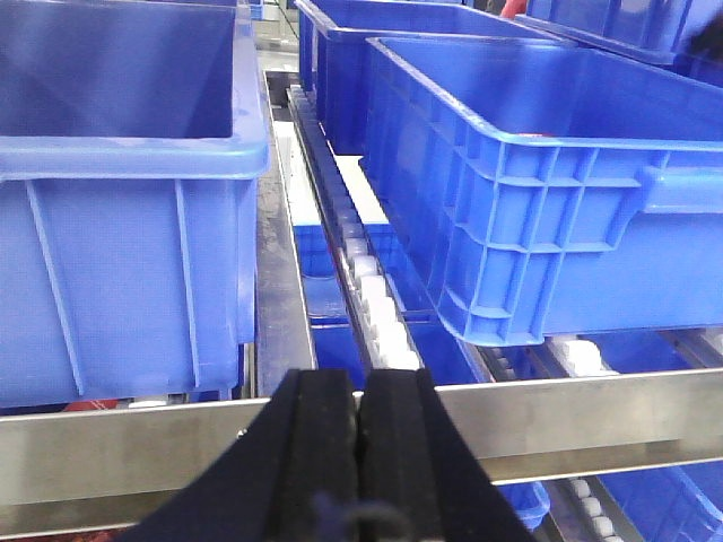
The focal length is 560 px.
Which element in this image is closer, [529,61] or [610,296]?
[610,296]

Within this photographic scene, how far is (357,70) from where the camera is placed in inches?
28.15

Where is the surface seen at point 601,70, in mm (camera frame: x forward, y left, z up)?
(714, -328, 222)

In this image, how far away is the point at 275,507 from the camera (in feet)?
0.235

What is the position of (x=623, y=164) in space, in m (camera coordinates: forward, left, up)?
(0.358, -0.178, 0.051)

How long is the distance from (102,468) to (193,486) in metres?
0.295

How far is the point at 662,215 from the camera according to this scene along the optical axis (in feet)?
1.273

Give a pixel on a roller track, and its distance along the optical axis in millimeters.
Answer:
[373, 294], 473 millimeters

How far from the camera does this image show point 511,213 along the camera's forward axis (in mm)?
370

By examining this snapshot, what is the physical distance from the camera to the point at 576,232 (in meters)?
0.383

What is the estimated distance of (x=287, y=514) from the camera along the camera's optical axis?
0.072 meters

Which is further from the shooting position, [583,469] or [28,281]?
[583,469]

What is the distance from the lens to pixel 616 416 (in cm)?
39.1

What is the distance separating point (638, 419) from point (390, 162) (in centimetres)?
32.7

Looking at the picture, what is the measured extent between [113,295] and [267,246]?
18.6 cm

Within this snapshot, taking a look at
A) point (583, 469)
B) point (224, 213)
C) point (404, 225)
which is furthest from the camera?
point (404, 225)

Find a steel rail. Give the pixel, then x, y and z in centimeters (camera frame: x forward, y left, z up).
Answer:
[588, 412], at (38.3, -16.7, -11.7)

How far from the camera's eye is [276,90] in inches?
41.86

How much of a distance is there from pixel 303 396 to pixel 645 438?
0.400 metres
